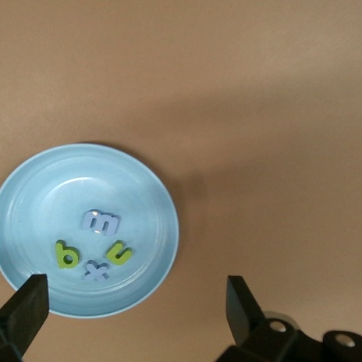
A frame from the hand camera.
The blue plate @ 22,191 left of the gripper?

yes

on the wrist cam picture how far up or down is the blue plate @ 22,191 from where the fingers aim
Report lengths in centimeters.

Jog 3.4 centimetres up.

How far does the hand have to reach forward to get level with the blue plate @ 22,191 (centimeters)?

About 16.1 centimetres.

